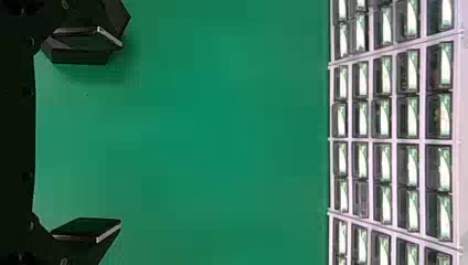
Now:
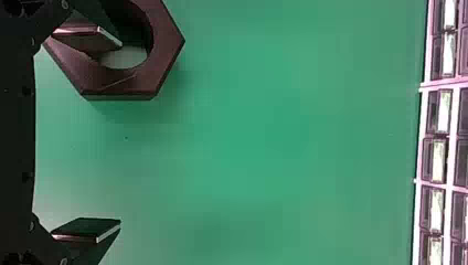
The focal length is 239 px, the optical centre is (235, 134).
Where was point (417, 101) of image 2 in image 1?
[327, 76]
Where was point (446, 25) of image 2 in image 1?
[340, 18]
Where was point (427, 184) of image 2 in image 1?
[336, 140]
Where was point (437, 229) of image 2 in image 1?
[344, 172]
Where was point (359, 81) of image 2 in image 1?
[278, 59]
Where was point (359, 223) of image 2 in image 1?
[286, 171]
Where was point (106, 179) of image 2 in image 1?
[72, 130]
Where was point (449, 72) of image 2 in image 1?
[345, 52]
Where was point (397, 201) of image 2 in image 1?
[316, 155]
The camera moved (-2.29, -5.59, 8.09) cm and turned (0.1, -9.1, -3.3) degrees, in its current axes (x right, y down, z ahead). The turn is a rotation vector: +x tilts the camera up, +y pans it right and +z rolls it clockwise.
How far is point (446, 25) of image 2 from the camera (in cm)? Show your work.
Match in image 1: (340, 18)
Lens distortion: small
Corrected for the turn = (340, 18) rotated by (-0.1, 9.1, 3.3) degrees = (396, 16)
Disparity in x = 396 − 446 = -50 px
Pixels from centre = 396 − 235 = 161 px
Depth = (focal length × move right − pixels from centre × move ahead) ÷ disparity = (239 × (-2.29) − 161 × 8.09) ÷ (-50) = (-547.31 − 1302.49) ÷ (-50) = -1849.8 ÷ (-50) = 37.0 cm
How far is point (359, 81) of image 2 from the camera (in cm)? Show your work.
Match in image 1: (278, 59)
Lens distortion: small
Corrected for the turn = (278, 59) rotated by (-0.1, 9.1, 3.3) degrees = (323, 60)
Disparity in x = 323 − 359 = -36 px
Pixels from centre = 323 − 235 = 88 px
Depth = (focal length × move right − pixels from centre × move ahead) ÷ disparity = (239 × (-2.29) − 88 × 8.09) ÷ (-36) = (-547.31 − 711.92) ÷ (-36) = -1259.23 ÷ (-36) = 35.0 cm
